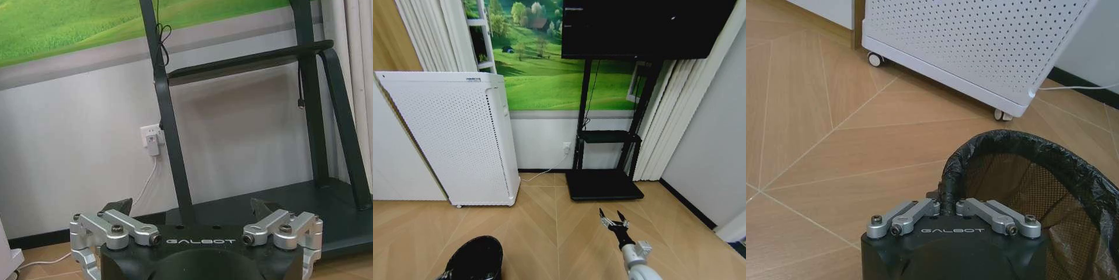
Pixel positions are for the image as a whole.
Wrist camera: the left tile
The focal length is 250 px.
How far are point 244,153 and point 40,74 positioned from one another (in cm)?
88.4

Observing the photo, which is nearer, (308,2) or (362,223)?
(362,223)

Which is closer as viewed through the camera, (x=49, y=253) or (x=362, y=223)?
(x=362, y=223)

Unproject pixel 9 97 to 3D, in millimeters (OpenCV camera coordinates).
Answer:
(-714, -170, 990)

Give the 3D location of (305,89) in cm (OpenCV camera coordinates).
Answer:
(42.4, -17.9, 90.3)

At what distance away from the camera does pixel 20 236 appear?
3.535 ft

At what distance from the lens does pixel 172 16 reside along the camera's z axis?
3.157 ft

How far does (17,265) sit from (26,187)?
1.073 feet

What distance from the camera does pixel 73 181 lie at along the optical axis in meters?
1.050

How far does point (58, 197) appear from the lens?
105.8 cm

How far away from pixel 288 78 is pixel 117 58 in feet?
2.222

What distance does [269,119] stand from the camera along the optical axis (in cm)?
103.1

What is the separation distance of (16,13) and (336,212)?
1.331 meters

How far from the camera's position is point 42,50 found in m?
0.968

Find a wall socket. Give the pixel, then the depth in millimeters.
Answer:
(151, 139), 998 millimeters

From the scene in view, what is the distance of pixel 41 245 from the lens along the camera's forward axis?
1.077 meters

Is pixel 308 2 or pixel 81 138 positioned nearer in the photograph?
pixel 308 2

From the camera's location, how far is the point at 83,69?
0.983 metres
